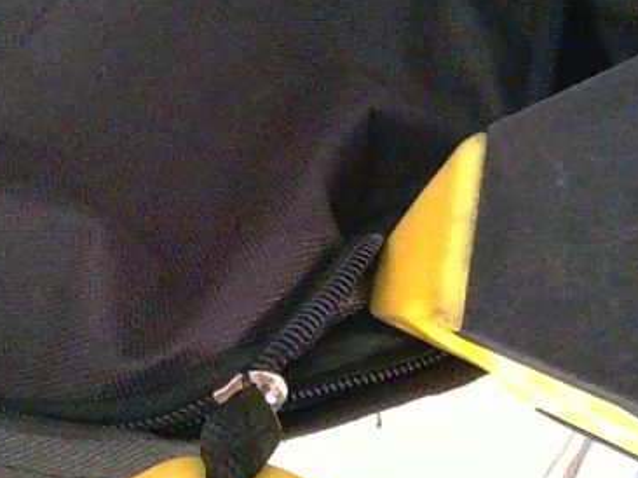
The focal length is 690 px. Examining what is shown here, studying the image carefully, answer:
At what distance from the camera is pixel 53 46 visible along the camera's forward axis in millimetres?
185

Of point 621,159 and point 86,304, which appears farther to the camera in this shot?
point 86,304

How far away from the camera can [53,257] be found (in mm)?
168

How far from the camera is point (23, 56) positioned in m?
0.183

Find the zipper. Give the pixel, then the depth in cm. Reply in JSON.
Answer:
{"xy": [340, 288], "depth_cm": 14.9}

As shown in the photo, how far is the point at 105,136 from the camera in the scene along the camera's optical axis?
18.7cm

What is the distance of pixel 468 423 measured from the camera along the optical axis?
261 millimetres

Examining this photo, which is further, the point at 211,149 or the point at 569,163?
the point at 211,149

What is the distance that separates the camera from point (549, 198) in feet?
0.345

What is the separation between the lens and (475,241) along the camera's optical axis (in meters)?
0.111

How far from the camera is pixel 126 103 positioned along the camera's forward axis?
191mm

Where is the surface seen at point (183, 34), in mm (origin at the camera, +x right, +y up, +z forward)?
(-40, 60, 200)

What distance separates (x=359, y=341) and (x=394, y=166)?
6.6 centimetres

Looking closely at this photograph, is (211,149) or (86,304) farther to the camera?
(211,149)

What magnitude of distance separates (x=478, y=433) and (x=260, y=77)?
151 millimetres

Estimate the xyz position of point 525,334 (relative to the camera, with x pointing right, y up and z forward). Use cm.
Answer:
(2.8, -1.3, 9.9)

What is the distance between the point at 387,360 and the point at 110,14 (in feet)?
0.407

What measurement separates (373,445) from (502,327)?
16.3 cm
